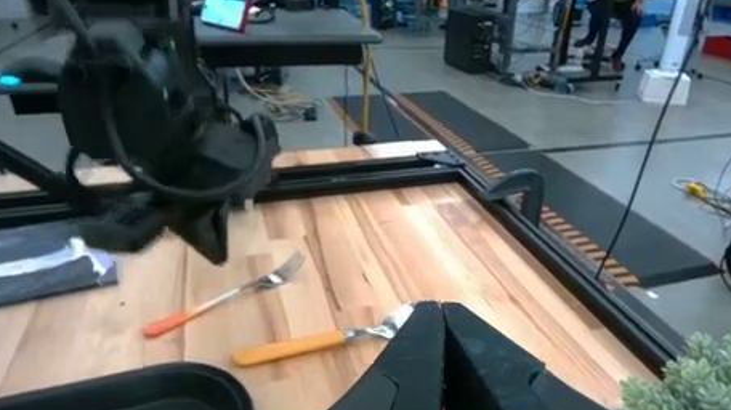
Prompt: Which object lies further away from the lens, pixel (534, 143) or pixel (590, 389)?
Response: pixel (534, 143)

Prompt: At what distance from the camera does pixel (105, 396) appear?
Response: 39.2 centimetres

Prompt: Camera-to-pixel (674, 261) range?
Response: 212.0 centimetres

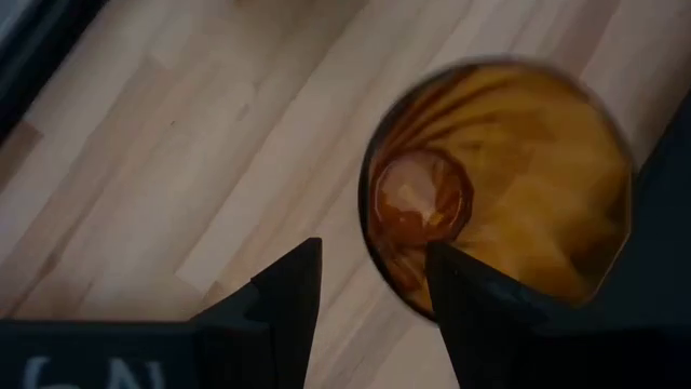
Prompt: At what distance from the camera does pixel (152, 84) appear?
Response: 20.6 centimetres

Prompt: Camera-to-pixel (429, 47) range?
Response: 21.6 centimetres

